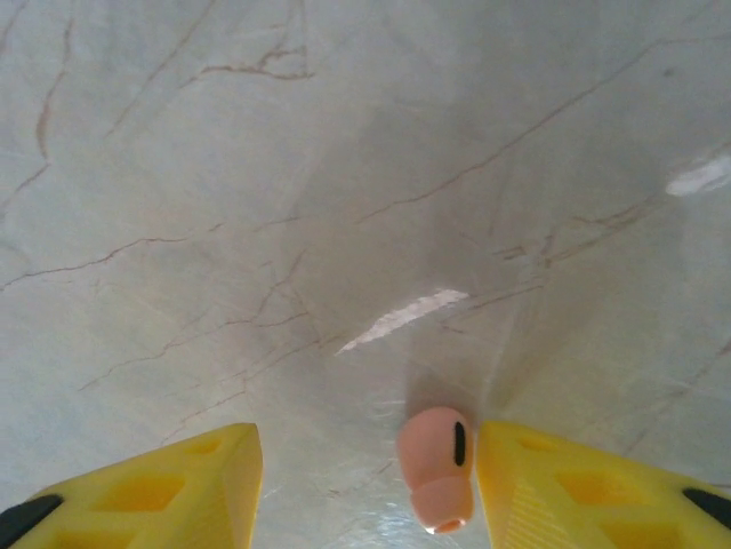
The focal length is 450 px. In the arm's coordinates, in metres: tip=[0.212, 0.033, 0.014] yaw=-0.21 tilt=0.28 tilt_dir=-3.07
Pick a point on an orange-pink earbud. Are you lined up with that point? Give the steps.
Orange-pink earbud: pixel (435, 439)
Where the gripper would land: (376, 417)
Offset right in the image ≈ 0.013 m
Offset up in the image ≈ 0.004 m
Image right, in the arm's axes = (cos(yaw), sin(yaw)) = (cos(-0.21), sin(-0.21)) = (0.978, -0.208)
Image up, in the arm's axes = (-sin(yaw), cos(yaw)) = (0.208, 0.978)
Move = offset right × image right + offset up × image up = 0.013 × (0.978, -0.208) + 0.004 × (0.208, 0.978) = (0.014, 0.001) m
Goal = tip + move = (0.212, 0.033) + (0.014, 0.001) = (0.226, 0.034) m
Distance to move = √(0.014² + 0.001²) = 0.014 m
Lined up (within 0.02 m)? 0.014 < 0.02, so yes
